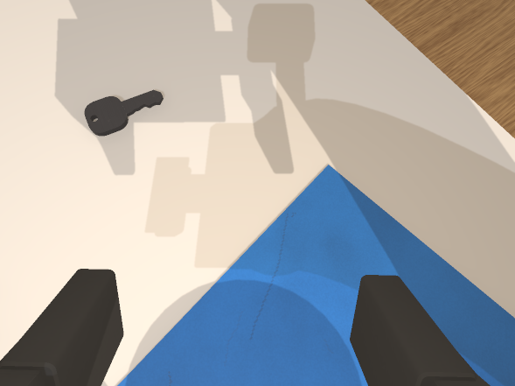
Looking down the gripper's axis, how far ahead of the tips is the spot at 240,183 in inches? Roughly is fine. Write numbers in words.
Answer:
Three inches.
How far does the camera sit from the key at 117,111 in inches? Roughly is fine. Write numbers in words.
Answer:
Seven inches.
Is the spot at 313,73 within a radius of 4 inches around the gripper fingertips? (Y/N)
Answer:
N.
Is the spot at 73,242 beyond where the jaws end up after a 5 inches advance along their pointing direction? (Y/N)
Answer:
N.
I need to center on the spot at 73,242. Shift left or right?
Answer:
Left.
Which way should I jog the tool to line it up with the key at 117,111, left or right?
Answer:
Left.
